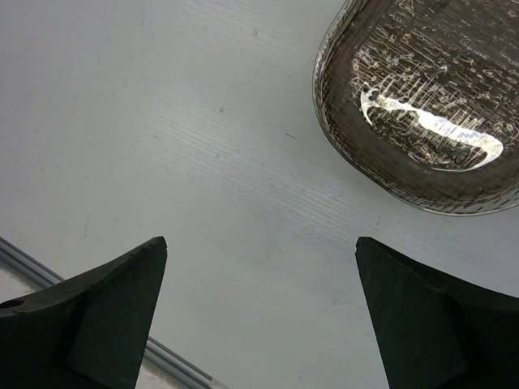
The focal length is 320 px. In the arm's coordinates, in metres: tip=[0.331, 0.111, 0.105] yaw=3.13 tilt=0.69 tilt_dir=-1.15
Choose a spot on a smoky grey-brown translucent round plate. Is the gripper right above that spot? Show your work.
Smoky grey-brown translucent round plate: at (417, 76)
Where the gripper would land: (308, 194)
Error right in the image ≈ 0.071 m
Error up in the image ≈ 0.083 m
Image right, in the arm's axes = (cos(yaw), sin(yaw)) = (cos(3.13), sin(3.13)) = (-1.000, 0.012)
Image up, in the arm's axes = (-sin(yaw), cos(yaw)) = (-0.012, -1.000)
Move = error right × image right + error up × image up = 0.071 × (-1.000, 0.012) + 0.083 × (-0.012, -1.000) = (-0.072, -0.082) m
Goal = tip + move = (0.331, 0.111) + (-0.072, -0.082) = (0.259, 0.029) m
Length of the move = √((-0.072)² + (-0.082)²) = 0.109 m
Lined up (within 0.02 m)? 0.109 ≥ 0.02, so no
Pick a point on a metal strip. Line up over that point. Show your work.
Metal strip: at (40, 275)
Where the gripper would land: (308, 194)
Error right in the image ≈ -0.334 m
Error up in the image ≈ -0.125 m
Image right, in the arm's axes = (cos(yaw), sin(yaw)) = (cos(3.13), sin(3.13)) = (-1.000, 0.012)
Image up, in the arm's axes = (-sin(yaw), cos(yaw)) = (-0.012, -1.000)
Move = error right × image right + error up × image up = -0.334 × (-1.000, 0.012) + (-0.125) × (-0.012, -1.000) = (0.336, 0.121) m
Goal = tip + move = (0.331, 0.111) + (0.336, 0.121) = (0.667, 0.232) m
Length of the move = √(0.336² + 0.121²) = 0.357 m
Lined up to begin with (within 0.02 m)? 0.357 ≥ 0.02, so no
